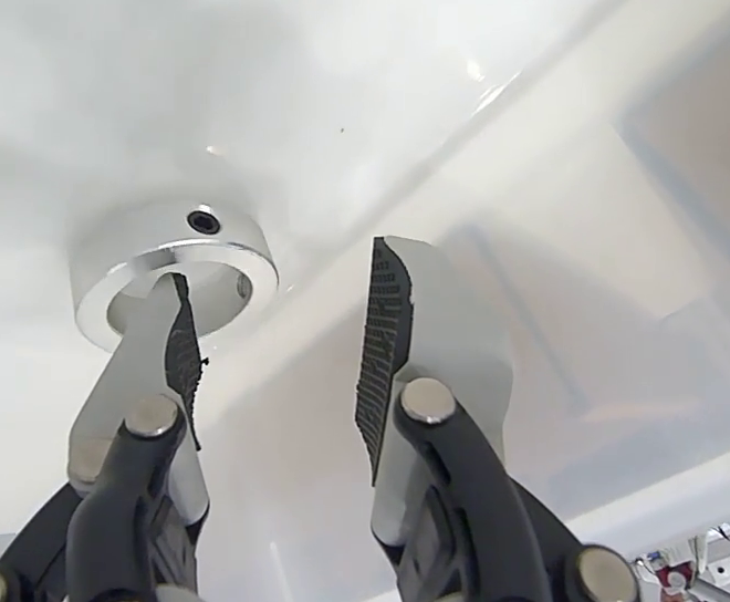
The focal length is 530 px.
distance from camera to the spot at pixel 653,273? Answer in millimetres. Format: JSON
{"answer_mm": 153}

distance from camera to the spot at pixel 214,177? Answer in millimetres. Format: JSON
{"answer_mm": 120}

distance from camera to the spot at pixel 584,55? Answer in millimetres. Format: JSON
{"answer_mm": 133}

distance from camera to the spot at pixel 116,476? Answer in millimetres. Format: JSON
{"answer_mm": 76}

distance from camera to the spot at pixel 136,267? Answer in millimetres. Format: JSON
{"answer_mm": 116}

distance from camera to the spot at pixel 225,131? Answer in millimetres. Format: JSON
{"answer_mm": 111}

